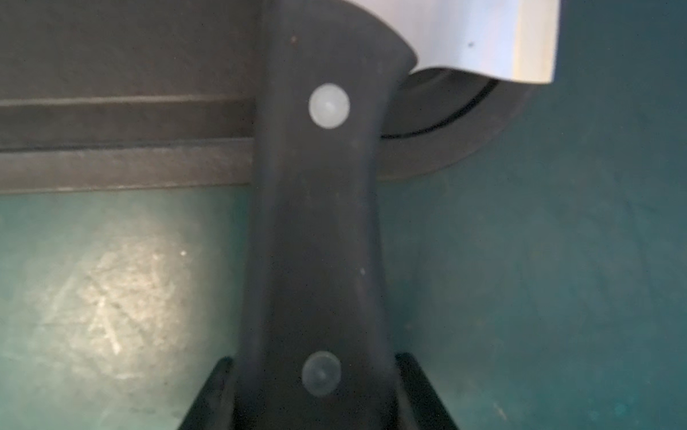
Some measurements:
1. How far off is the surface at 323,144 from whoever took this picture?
8.0cm
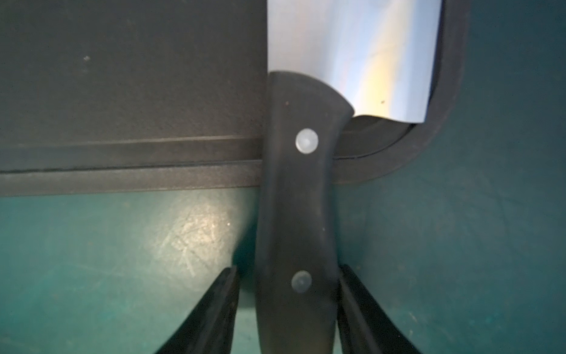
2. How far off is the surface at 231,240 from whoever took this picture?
9.5cm
